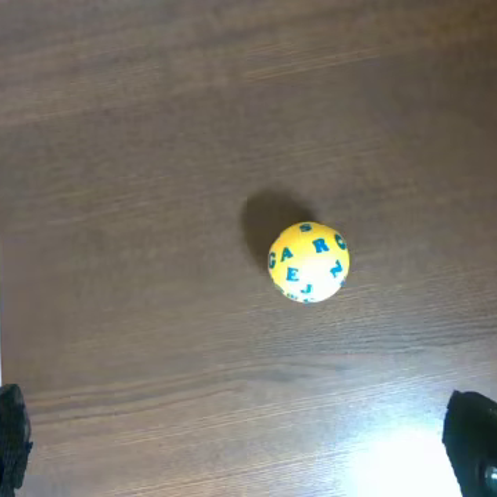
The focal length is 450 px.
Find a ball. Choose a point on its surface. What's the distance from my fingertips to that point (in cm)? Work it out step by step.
Where the fingertips would meet: at (242, 411), depth: about 9.5 cm
Ball: at (309, 261), depth: about 34.2 cm
Forward = object depth - fingertip depth = 34.2 - 9.5 = 24.7 cm
Right of the fingertips: about 5.1 cm
Down from the fingertips: about -2.4 cm
Distance = sqrt(forward^2 + right^2 + down^2) = sqrt(24.7^2 + 5.1^2 + (-2.4)^2) = 25.3 cm
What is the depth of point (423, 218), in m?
0.413
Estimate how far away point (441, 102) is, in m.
0.418
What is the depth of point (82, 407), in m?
0.395
